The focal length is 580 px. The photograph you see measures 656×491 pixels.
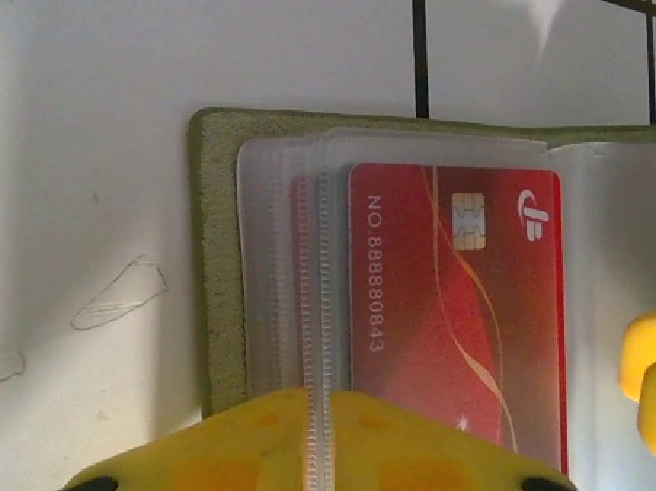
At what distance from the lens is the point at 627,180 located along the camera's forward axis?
133 mm

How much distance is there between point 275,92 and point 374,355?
0.049 metres

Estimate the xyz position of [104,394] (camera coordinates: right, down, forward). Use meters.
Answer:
(-0.034, 0.023, 0.088)

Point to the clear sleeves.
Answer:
(282,263)

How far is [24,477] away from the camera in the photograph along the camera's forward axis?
8.2 centimetres

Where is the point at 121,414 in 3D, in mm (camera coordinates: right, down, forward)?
(-32, 26, 89)

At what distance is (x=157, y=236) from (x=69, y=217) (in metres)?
0.014

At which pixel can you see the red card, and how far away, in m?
(457, 292), 0.108 m

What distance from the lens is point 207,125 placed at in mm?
94

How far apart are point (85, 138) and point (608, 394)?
12.5cm

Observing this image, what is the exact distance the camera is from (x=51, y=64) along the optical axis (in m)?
0.081

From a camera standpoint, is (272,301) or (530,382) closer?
(272,301)

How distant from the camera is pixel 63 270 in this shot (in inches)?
3.28

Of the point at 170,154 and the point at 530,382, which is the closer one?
the point at 170,154

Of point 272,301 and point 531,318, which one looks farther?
point 531,318

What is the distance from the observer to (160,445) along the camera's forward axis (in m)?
0.073

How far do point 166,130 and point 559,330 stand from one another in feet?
0.295

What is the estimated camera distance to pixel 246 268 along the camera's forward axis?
0.320 ft

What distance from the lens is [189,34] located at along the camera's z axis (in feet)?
0.304
